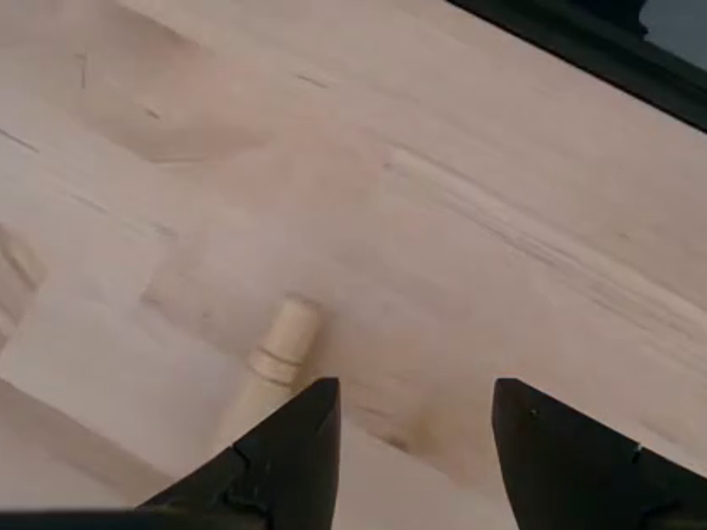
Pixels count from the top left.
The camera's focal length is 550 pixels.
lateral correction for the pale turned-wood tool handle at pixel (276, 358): Left
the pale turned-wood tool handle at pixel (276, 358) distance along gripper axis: 6.2 centimetres
